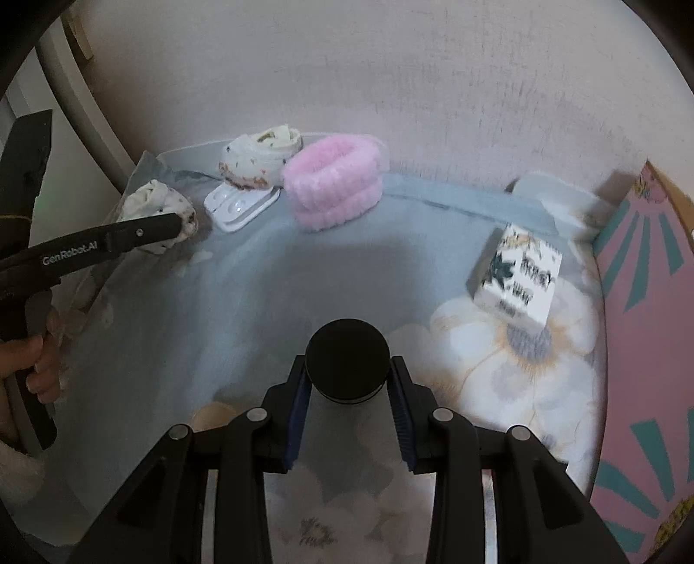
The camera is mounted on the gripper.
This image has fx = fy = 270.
How far is the surface at (281, 322) located from the surface at (223, 192)? Report lengths in inches.
~5.3 inches
Quick one: depth of the surface at (310, 142)? Report lengths in inches.
~7.4 inches
what depth is the surface at (223, 192) at
Report lengths in inches.
~8.1 inches
Please determine how far apart the surface at (321, 505) and the surface at (310, 142) are. Report lengths in inches.
~9.7 inches
In this photo, does the surface at (321, 505) lie less than 2 inches from the point the shot was taken from? Return a boolean.
False
What distance separates the surface at (506, 220) from the camera? Report lengths in inches.
~6.8 inches
does the surface at (281, 322) exceed 12 inches in distance from the camera
Return a boolean.
False
Checking: how far is the surface at (557, 210) from the surface at (506, 220)? Report lengths in inches.
~1.9 inches
